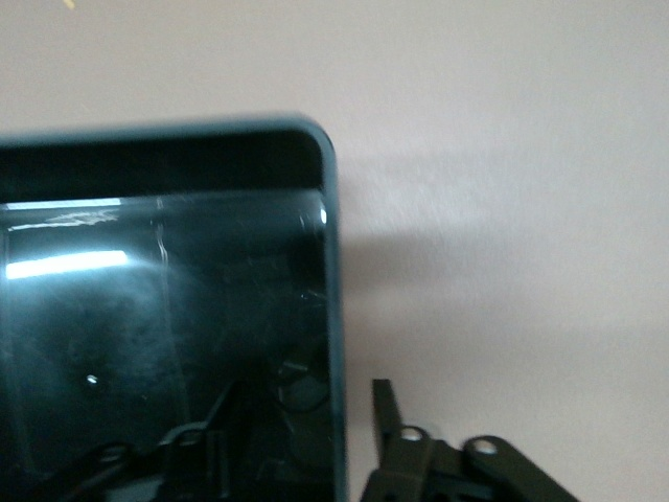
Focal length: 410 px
(1) Okay, the spot at pixel <119, 479> versus the box located at <333, 261>: which one's closer to the camera?
a. the box located at <333, 261> b. the spot at pixel <119, 479>
Solution: b
(2) What is the depth value of the spot at pixel <447, 53>?
a. 0.12 m b. 0.21 m
Solution: b
(3) What depth does the camera see the spot at pixel <417, 235> at?
a. 0.87 m b. 0.22 m c. 0.44 m d. 0.11 m
Solution: b
(4) How far is the spot at pixel <435, 175> from where the picture was taken?
a. 0.42 m b. 0.80 m c. 0.22 m
Solution: c
